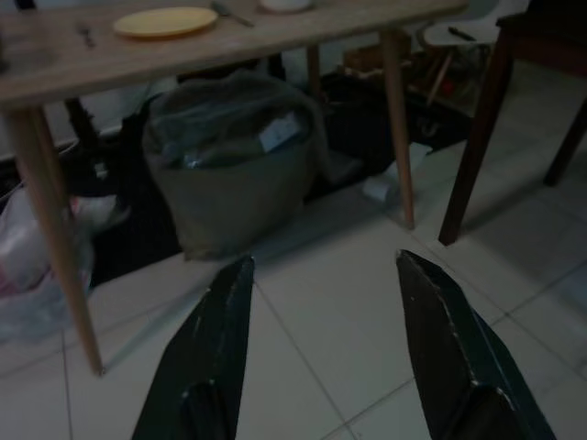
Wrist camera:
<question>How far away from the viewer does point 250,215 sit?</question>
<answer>Around 100.3 centimeters.</answer>
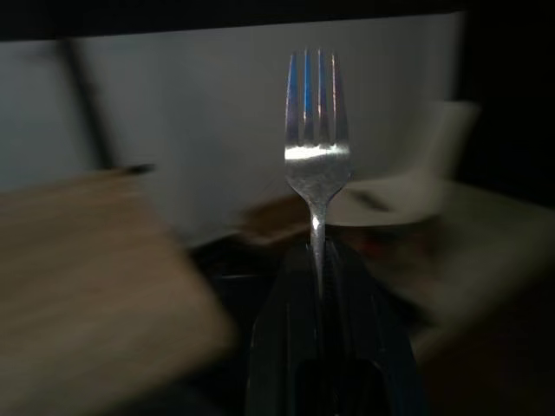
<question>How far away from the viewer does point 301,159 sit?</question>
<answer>Around 12.1 centimeters.</answer>
